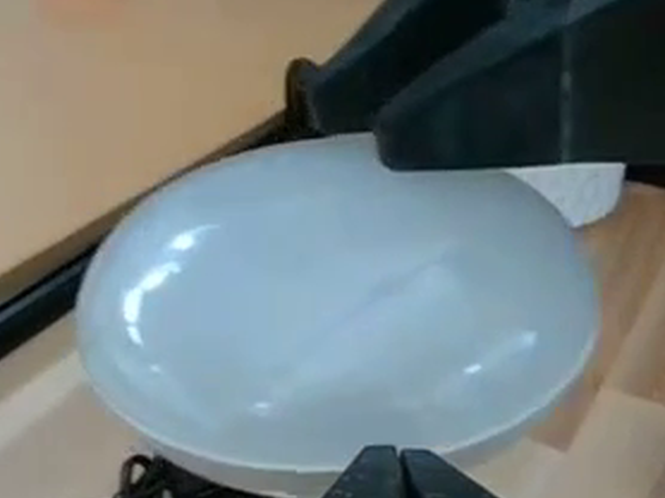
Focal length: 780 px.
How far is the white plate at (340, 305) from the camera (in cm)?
14.6
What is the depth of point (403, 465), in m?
0.10
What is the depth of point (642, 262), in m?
0.45
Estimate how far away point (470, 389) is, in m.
0.14
